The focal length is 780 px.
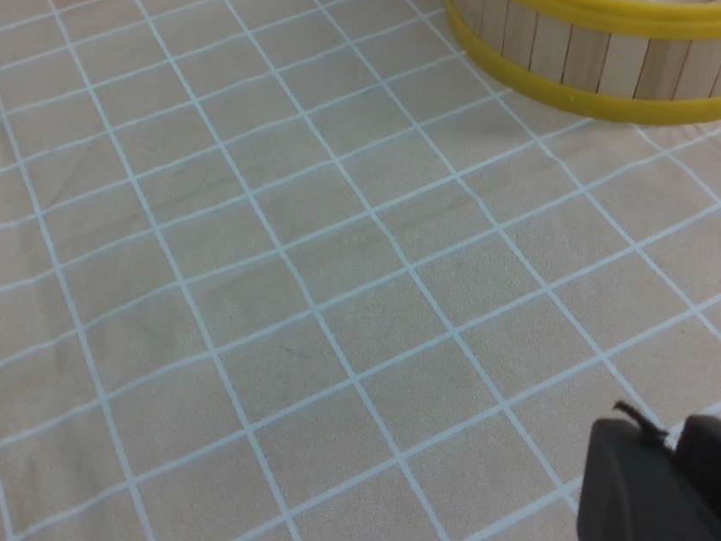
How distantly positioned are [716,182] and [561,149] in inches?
2.89

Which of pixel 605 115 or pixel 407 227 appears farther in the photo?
pixel 605 115

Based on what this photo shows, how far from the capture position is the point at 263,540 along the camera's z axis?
29.0cm

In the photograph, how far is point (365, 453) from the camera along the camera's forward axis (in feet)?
1.01

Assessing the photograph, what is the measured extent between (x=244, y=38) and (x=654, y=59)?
22.8cm

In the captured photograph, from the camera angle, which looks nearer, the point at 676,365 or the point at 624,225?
the point at 676,365

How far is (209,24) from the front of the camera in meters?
0.47

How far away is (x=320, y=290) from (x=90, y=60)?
8.57 inches

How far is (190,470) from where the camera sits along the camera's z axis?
30.7cm

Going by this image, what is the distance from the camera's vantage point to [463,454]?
1.003 feet

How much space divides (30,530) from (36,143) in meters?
0.21

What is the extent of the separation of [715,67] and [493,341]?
0.17 metres

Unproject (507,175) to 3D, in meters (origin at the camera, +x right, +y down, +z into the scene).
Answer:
(0.073, -0.047, 0.390)

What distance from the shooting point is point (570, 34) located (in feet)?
1.25

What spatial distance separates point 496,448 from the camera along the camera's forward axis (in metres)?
0.31

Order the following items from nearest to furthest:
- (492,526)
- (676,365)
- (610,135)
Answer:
(492,526), (676,365), (610,135)

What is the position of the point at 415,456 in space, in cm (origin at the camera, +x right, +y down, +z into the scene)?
(2.1, 7.3, 30.6)

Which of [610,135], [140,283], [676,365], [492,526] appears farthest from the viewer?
[610,135]

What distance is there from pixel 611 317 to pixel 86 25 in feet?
1.15

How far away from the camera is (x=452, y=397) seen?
1.050ft

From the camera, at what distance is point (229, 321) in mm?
346

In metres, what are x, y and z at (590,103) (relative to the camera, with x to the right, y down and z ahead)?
(0.117, -0.085, 0.404)

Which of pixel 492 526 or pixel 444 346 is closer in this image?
pixel 492 526
